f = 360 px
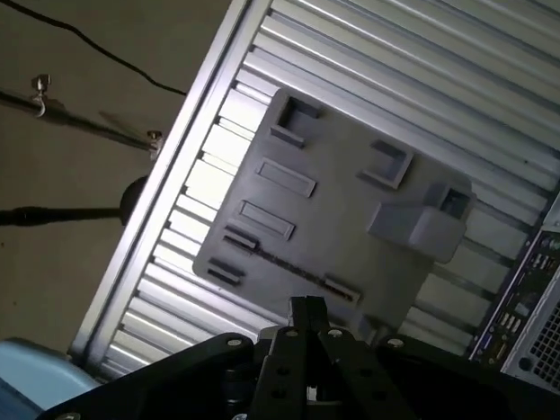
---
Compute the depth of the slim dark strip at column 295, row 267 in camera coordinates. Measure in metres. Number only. 0.355
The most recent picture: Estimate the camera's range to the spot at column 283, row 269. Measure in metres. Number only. 0.355
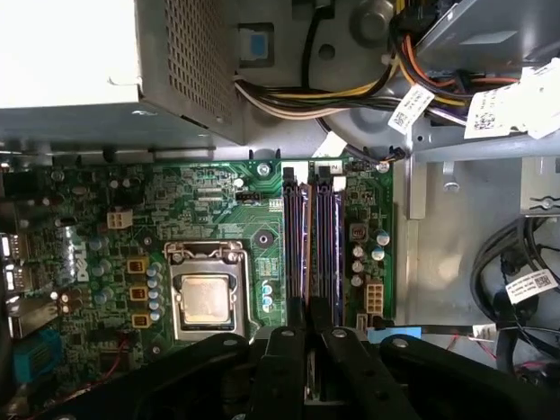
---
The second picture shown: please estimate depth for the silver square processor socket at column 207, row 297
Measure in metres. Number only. 0.225
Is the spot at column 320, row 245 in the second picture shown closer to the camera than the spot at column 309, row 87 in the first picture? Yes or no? Yes.
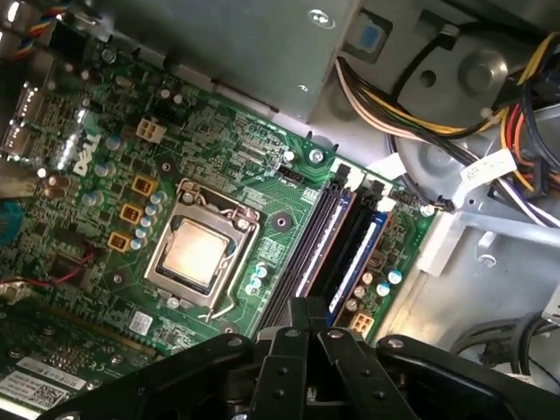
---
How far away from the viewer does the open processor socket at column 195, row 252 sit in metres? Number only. 0.207
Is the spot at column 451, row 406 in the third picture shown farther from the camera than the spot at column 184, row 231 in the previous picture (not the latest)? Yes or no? No.
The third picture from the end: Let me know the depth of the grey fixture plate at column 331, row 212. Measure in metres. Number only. 0.353
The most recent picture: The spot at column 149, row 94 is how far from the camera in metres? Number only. 0.205
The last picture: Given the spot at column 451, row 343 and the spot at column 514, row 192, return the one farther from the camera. spot at column 451, row 343
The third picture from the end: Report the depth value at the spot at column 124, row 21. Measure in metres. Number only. 1.118
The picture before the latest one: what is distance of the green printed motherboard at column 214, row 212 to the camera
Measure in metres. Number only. 0.224
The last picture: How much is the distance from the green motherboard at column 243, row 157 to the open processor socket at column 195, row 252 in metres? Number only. 0.062
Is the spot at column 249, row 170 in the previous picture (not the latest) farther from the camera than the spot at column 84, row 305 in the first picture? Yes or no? No.
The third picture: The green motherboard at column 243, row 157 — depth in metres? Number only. 0.208
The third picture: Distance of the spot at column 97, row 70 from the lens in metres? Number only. 0.204
